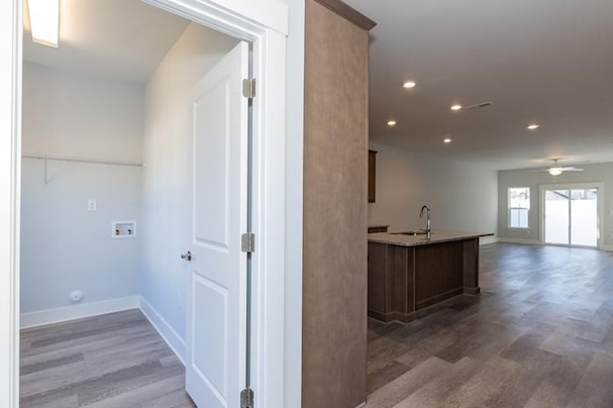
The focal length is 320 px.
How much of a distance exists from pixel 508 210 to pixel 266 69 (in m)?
12.2

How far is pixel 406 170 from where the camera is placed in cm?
779

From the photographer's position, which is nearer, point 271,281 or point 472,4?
point 271,281

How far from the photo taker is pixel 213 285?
188 cm

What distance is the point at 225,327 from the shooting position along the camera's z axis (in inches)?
69.0

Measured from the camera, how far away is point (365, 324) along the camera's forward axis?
205 cm

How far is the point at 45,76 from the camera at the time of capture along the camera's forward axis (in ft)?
11.2

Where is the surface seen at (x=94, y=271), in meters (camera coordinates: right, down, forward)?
(-2.42, 0.77, 3.66)

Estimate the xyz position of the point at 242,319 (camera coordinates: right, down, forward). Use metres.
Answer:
(-0.32, 0.59, 1.62)

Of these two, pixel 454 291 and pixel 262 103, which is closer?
pixel 262 103

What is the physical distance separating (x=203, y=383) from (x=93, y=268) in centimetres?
249

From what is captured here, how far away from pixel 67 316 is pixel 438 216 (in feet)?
27.4

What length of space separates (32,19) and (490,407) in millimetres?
4234

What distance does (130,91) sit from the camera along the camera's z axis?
3885 mm

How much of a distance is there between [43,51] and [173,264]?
238 cm

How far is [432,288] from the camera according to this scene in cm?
411

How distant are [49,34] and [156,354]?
280 centimetres

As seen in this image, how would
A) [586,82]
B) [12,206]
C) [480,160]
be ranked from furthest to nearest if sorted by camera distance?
[480,160]
[586,82]
[12,206]

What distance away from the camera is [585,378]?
2387 millimetres

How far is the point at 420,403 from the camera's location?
208cm

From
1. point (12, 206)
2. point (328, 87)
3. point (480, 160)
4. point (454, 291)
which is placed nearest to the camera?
point (12, 206)

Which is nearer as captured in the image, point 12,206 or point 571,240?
point 12,206

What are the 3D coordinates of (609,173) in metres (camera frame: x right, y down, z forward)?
(8.75, -0.88, 9.15)
